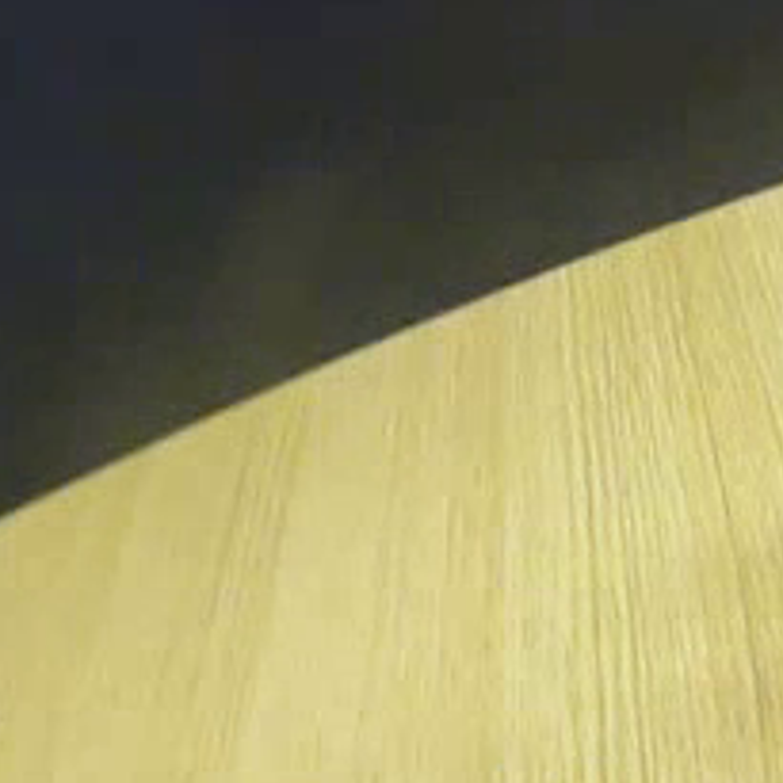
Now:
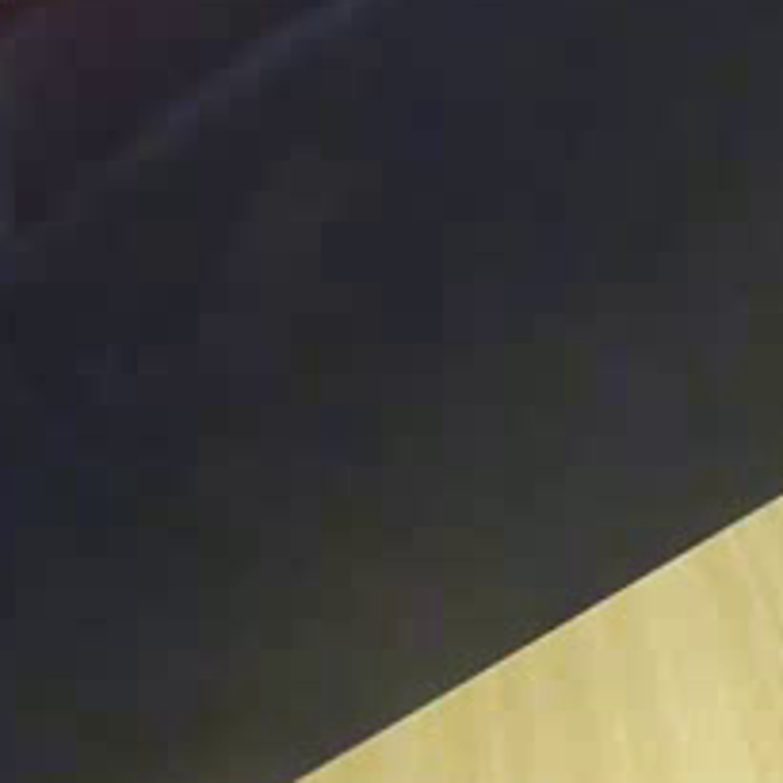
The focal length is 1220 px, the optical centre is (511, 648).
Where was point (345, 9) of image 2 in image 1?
out of view
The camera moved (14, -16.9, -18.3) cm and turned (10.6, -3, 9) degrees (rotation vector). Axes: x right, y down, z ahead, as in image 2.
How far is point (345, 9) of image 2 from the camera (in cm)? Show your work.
Match in image 1: out of view, so can't triangulate
Depth ≈ 32.9 cm
